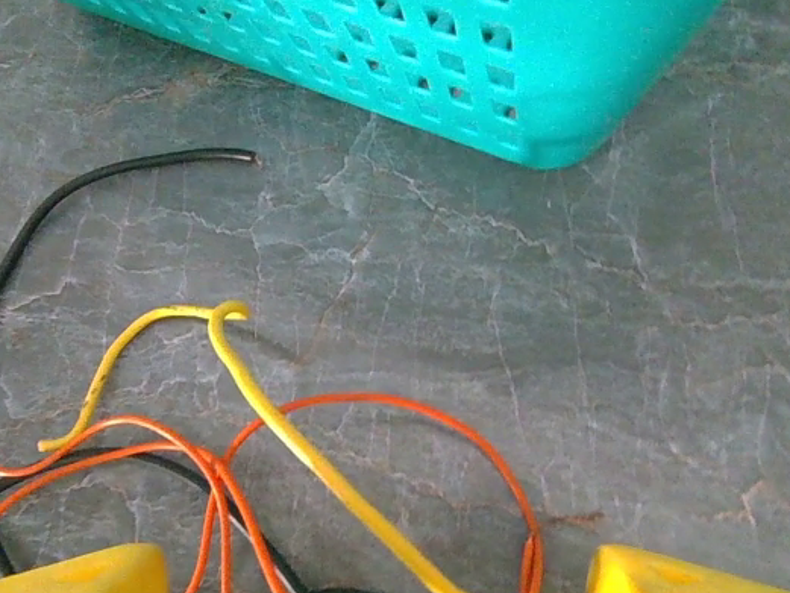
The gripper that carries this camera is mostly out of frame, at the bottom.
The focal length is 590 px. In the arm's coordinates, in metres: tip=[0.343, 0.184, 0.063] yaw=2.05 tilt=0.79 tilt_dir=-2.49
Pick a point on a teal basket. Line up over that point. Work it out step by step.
Teal basket: at (385, 37)
Spot straight below the gripper: (412, 566)
Error right in the picture: about 0.004 m
Error up in the picture: about 0.101 m
Picture right, in the arm's axes = (cos(yaw), sin(yaw)) = (cos(2.05), sin(2.05)) = (-0.461, 0.887)
Picture up, in the arm's axes = (-sin(yaw), cos(yaw)) = (-0.887, -0.461)
Move = error right * picture right + error up * picture up = 0.004 * (-0.461, 0.887) + 0.101 * (-0.887, -0.461) = (-0.091, -0.043) m
Target = tip + move = (0.343, 0.184) + (-0.091, -0.043) = (0.252, 0.141) m
Distance to move = sqrt((-0.091)^2 + (-0.043)^2) = 0.101 m
Lined up already (within 0.02 m)? 0.101 >= 0.02, so no
